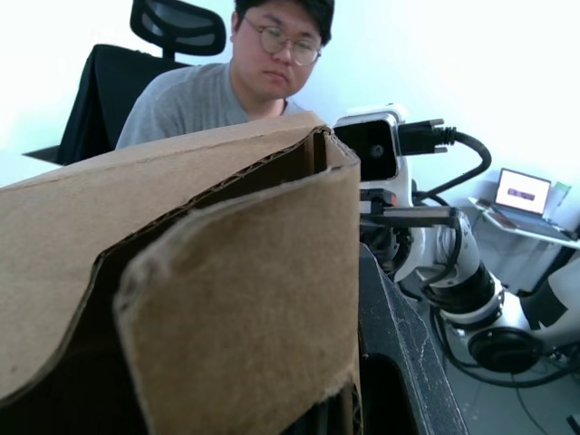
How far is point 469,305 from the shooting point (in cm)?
33.7

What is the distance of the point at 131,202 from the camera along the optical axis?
61mm

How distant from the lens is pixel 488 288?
335 mm

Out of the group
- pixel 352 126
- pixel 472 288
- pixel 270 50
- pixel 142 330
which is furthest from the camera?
pixel 270 50

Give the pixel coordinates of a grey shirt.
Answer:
[212, 95]

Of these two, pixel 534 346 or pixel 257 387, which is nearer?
pixel 257 387

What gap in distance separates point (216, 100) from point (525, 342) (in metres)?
0.703

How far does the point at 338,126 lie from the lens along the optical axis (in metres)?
0.234

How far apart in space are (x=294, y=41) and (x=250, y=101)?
16.0 cm

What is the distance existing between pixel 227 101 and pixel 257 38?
0.151 meters

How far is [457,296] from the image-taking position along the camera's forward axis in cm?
33.0

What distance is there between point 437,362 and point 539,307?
375mm

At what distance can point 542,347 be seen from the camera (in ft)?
1.152

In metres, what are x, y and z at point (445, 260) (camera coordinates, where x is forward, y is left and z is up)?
(0.298, -0.131, -0.035)

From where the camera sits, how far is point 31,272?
0.060 meters

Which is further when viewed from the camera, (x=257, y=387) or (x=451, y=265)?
(x=451, y=265)

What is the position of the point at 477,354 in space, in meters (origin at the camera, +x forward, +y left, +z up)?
(0.368, -0.196, -0.142)

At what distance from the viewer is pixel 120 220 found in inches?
2.38
